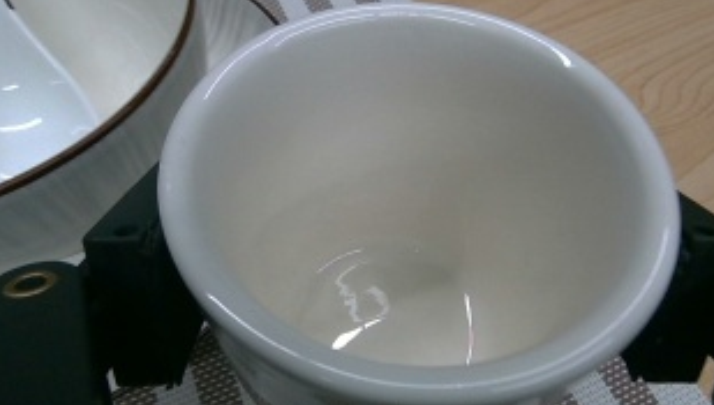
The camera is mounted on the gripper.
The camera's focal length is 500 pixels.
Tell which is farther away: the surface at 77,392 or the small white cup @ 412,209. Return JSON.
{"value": "small white cup @ 412,209"}

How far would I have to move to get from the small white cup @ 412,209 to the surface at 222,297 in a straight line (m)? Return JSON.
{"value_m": 0.077}

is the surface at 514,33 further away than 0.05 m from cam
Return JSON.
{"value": true}

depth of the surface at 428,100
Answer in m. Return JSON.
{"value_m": 0.108}

